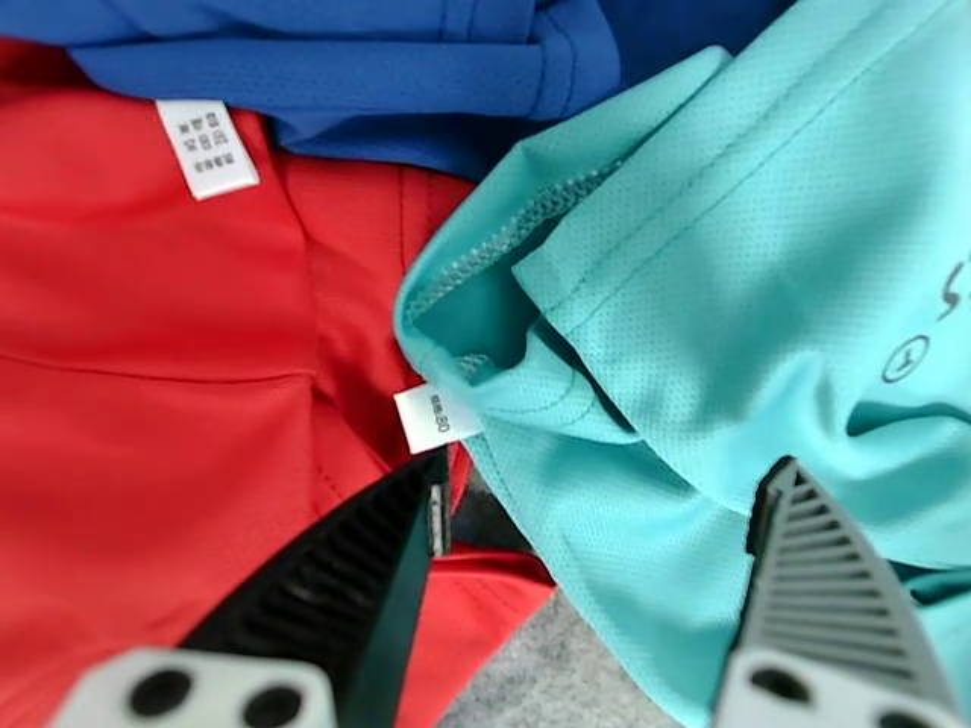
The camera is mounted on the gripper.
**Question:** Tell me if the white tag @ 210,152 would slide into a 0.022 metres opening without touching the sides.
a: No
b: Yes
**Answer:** b

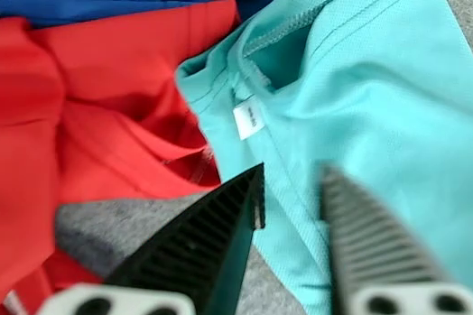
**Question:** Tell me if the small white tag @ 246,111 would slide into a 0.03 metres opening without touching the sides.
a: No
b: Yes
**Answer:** b

